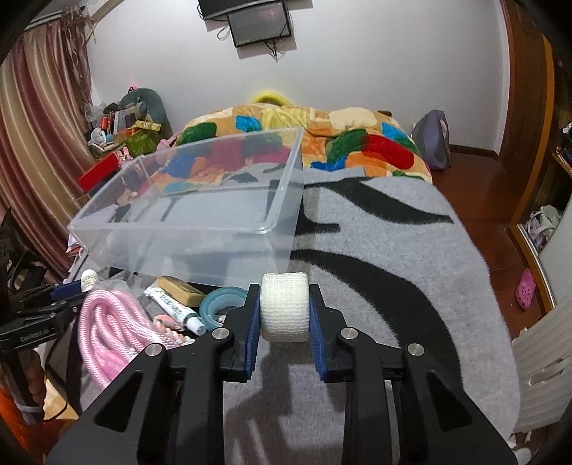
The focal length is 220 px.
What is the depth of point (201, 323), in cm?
13.6
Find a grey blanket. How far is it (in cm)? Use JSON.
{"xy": [390, 255], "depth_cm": 16.7}
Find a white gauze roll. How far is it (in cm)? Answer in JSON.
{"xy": [285, 296], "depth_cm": 11.2}
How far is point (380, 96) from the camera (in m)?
1.270
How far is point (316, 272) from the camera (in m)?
0.172
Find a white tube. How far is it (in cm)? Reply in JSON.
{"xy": [185, 315], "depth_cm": 13.9}
